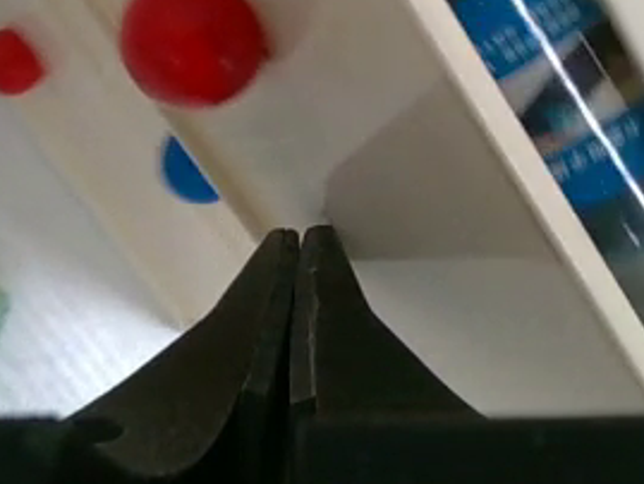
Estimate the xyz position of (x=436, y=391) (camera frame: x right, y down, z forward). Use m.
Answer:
(0.010, 0.013, 0.086)

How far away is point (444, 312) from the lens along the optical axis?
0.454 feet

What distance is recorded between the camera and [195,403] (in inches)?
3.27

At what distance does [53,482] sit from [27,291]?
0.285m

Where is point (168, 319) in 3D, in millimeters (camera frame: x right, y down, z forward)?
(-53, 26, 335)

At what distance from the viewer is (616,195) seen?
0.127 m

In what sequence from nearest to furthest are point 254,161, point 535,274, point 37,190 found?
point 535,274 → point 254,161 → point 37,190

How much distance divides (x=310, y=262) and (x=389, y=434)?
92 millimetres

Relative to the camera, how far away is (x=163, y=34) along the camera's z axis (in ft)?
0.383

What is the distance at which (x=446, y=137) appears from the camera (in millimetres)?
109

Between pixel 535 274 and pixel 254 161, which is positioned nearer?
pixel 535 274

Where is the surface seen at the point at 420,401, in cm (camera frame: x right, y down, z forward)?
(0.8, 1.3, 8.3)

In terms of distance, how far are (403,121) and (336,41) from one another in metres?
0.013

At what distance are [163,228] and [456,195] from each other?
0.178 meters

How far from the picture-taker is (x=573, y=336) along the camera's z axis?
119 mm

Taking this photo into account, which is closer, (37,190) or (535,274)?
(535,274)

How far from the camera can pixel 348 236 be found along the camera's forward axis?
145 millimetres

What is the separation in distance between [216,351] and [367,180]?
0.138 ft

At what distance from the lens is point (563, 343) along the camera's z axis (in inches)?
4.79

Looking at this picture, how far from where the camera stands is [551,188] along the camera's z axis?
0.352ft

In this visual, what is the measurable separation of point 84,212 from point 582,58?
23.0cm

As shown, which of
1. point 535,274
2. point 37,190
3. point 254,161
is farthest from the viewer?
point 37,190

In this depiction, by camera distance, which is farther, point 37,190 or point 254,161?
point 37,190
